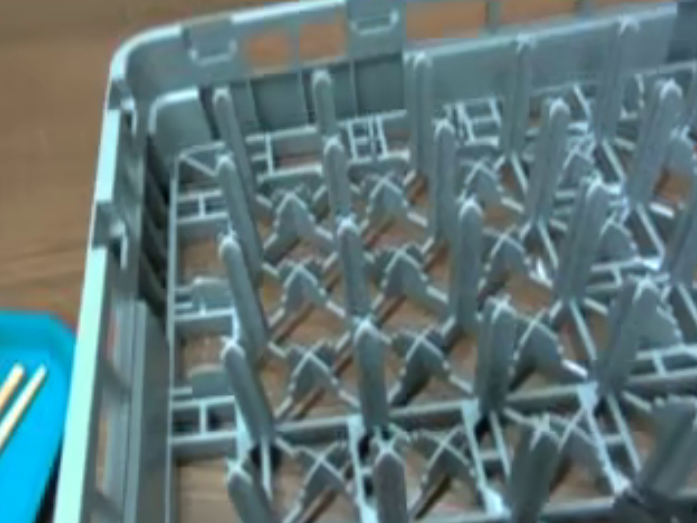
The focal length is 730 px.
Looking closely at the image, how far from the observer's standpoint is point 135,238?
0.355 meters

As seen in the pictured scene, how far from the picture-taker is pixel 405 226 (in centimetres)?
42.2

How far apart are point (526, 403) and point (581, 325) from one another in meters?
0.051

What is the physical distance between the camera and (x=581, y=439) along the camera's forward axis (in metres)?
0.312

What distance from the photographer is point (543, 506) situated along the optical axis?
1.027 feet

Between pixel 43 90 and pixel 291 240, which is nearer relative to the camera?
pixel 291 240

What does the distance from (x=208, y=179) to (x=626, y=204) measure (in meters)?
0.241

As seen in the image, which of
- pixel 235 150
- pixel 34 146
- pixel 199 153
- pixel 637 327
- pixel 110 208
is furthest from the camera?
pixel 34 146

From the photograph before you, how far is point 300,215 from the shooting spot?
1.370 ft

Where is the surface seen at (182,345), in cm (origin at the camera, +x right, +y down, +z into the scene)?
(-9.2, 4.6, 39.1)

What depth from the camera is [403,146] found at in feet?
1.530

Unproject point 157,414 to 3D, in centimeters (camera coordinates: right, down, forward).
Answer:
(-8.9, 7.1, 32.7)

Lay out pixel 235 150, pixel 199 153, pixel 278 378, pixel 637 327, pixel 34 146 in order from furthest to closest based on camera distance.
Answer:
pixel 34 146 > pixel 199 153 > pixel 235 150 > pixel 278 378 > pixel 637 327

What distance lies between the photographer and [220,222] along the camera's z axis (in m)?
0.434

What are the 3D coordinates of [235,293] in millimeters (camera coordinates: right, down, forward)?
(-53, 15, 336)

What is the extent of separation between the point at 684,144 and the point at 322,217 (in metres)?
0.203

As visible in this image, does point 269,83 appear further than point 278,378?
Yes

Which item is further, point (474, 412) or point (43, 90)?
point (43, 90)

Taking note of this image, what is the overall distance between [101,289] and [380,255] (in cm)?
15.2

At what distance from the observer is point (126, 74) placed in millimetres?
387

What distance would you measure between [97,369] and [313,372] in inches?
4.46

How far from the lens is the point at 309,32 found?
0.441 meters

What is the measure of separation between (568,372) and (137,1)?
45.8 cm
